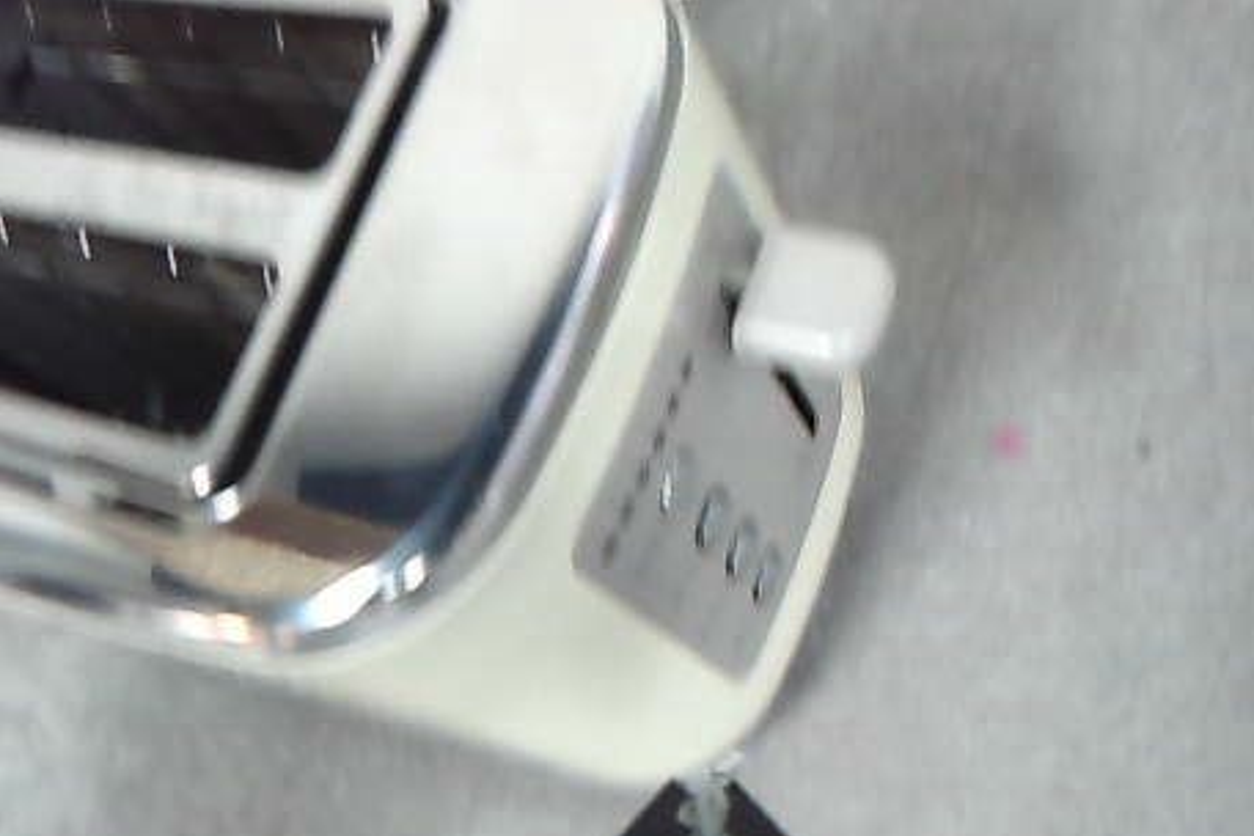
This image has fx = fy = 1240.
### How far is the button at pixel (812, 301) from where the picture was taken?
Around 23.8 cm.

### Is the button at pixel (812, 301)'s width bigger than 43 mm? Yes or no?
No.

